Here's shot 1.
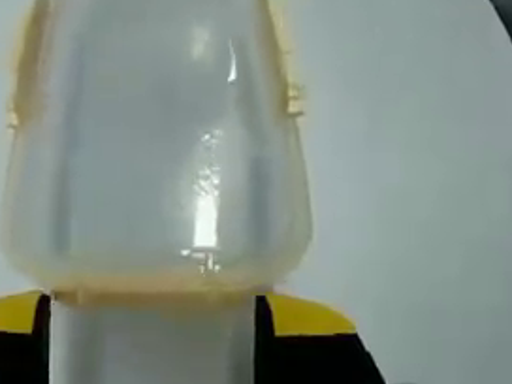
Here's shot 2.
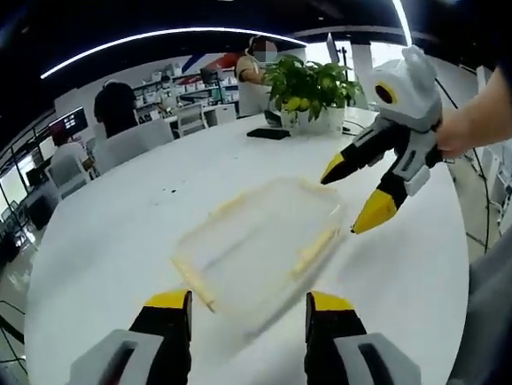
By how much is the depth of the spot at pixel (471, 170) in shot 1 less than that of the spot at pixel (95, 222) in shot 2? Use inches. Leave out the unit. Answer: 4.0
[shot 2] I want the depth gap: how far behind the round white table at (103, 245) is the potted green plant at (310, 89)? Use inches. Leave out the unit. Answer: 11.8
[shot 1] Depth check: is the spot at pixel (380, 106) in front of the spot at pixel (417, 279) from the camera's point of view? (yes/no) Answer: No
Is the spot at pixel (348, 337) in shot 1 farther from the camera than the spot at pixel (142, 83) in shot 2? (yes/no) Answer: No
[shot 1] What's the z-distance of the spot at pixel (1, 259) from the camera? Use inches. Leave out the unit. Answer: 7.0
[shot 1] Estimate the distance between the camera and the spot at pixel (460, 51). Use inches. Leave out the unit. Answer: 10.2
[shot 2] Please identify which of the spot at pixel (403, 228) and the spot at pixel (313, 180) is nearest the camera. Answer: spot at pixel (403, 228)
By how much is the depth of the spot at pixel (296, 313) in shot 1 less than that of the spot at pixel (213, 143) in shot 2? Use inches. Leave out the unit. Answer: 23.2
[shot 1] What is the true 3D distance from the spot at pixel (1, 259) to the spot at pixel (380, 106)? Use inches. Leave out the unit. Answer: 9.2
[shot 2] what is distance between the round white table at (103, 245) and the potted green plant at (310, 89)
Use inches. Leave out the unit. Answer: 28.7
